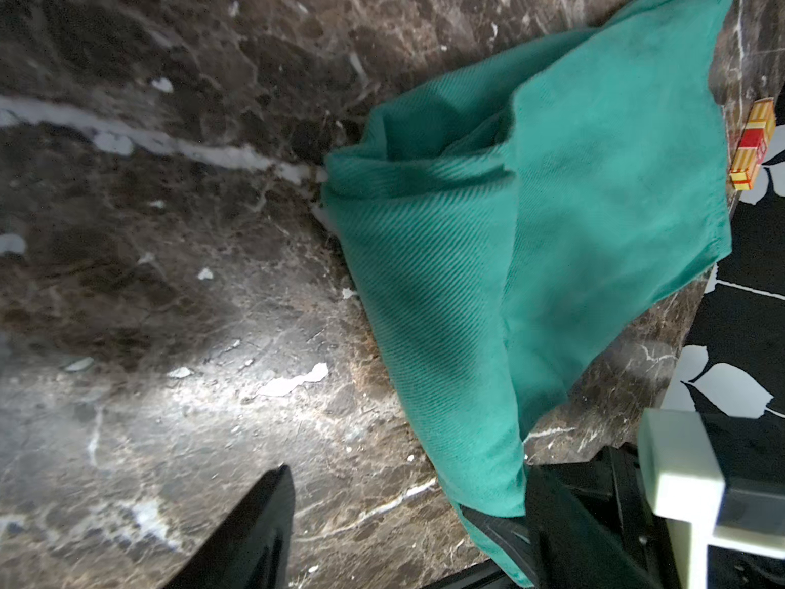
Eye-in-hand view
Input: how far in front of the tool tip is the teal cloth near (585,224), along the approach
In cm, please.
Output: 15.2 cm
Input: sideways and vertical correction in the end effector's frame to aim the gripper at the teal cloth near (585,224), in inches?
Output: 4.2 in to the right; 1.1 in up
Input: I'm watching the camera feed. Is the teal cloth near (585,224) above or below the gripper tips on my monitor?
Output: above
